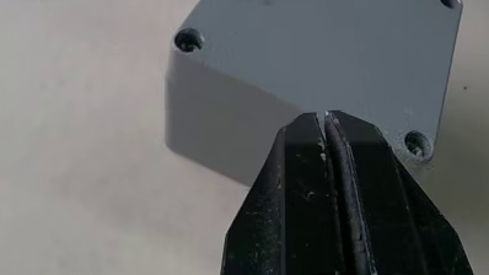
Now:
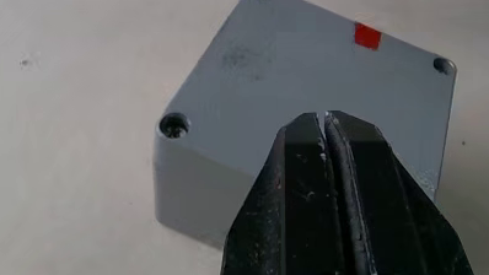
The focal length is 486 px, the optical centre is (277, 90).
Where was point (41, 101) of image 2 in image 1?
[52, 31]
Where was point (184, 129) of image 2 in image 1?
[197, 46]
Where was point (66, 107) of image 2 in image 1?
[78, 37]
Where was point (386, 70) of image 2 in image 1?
[394, 2]
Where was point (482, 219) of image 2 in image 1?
[480, 158]
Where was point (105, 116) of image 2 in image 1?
[115, 47]
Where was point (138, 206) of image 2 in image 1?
[148, 132]
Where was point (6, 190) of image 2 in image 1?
[20, 112]
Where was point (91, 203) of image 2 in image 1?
[102, 127]
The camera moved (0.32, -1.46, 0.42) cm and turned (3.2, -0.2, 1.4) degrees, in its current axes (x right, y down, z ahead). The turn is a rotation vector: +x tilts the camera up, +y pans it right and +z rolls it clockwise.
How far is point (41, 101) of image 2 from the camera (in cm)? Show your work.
In image 1: (52, 31)
Lens distortion: small
With the camera's turn undone = (52, 31) rotated by (-3.2, 0.2, -1.4) degrees = (54, 64)
Disparity in y = 64 − 101 = -37 px
Pixels from centre = 64 − 90 = -26 px
Depth = (focal length × move down − pixels from centre × move ahead) / disparity = (486 × (-1.46) − (-26) × 0.42) / (-37) = (-709.56 − (-10.92)) / (-37) = -698.64 / (-37) = 18.9 cm
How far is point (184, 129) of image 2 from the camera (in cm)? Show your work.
In image 1: (197, 46)
Lens distortion: small
With the camera's turn undone = (197, 46) rotated by (-3.2, 0.2, -1.4) degrees = (198, 75)
Disparity in y = 75 − 129 = -54 px
Pixels from centre = 75 − 90 = -15 px
Depth = (focal length × move down − pixels from centre × move ahead) / disparity = (486 × (-1.46) − (-15) × 0.42) / (-54) = (-709.56 − (-6.3)) / (-54) = -703.26 / (-54) = 13.0 cm
